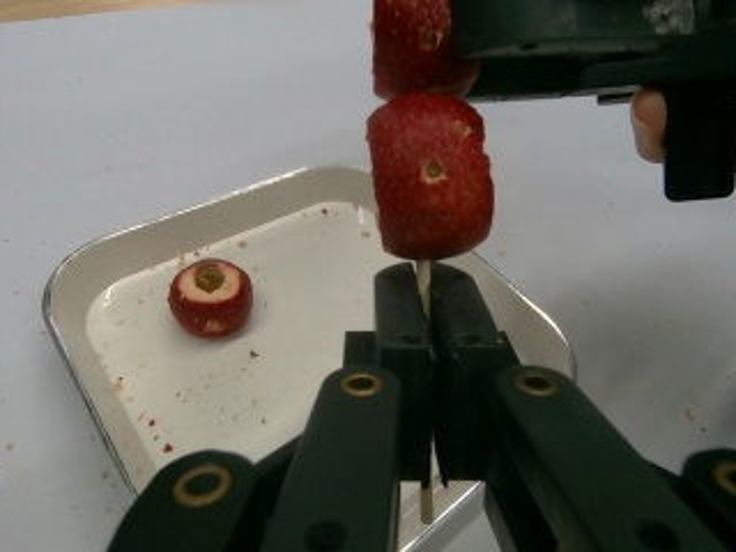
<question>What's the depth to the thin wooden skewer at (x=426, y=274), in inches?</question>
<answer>3.5</answer>
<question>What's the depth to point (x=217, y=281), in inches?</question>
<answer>7.2</answer>
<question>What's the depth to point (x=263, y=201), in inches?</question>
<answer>8.8</answer>
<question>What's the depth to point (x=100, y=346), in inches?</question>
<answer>6.9</answer>
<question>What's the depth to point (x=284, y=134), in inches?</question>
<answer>11.2</answer>
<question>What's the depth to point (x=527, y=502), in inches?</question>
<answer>2.5</answer>
